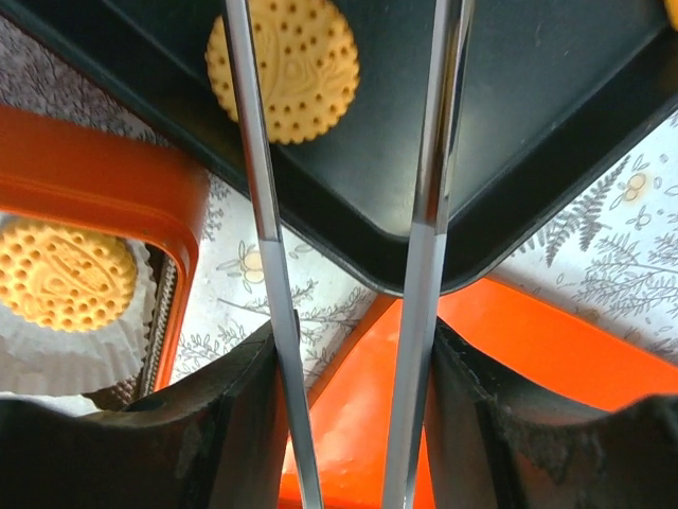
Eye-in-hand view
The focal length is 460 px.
**Question:** If the round cookie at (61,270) were removed, would the number of items to the right of the gripper, from the camera's view, go down?
**Answer:** No.

**Question:** Which side of the image has the round cookie in it, right or left?
**Answer:** Left.

**Question:** If the gripper is at the image centre, which way, left or right, must it move in the image to get away from the black tray at (583,69)?
**Answer:** Left.

